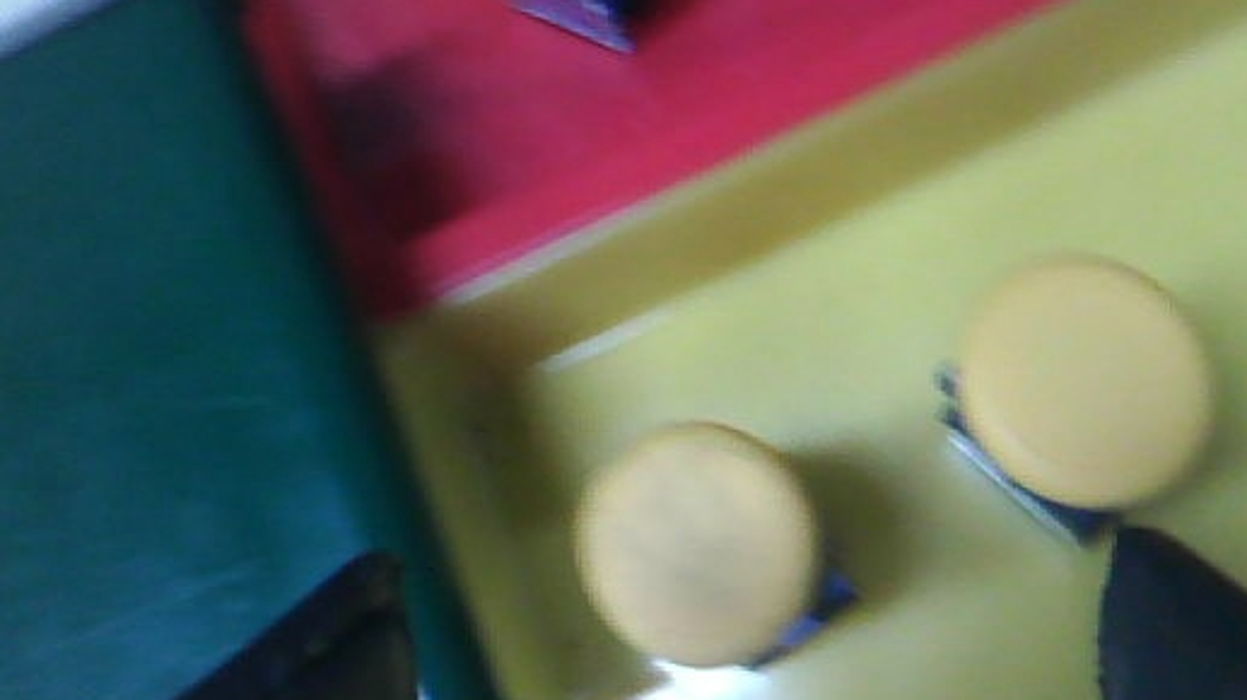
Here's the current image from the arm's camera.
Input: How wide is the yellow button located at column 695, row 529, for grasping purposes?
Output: Close to 3.8 centimeters.
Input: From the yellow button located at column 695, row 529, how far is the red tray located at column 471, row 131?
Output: Roughly 14.4 centimeters.
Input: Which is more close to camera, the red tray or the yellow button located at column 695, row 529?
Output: The yellow button is nearer the lens.
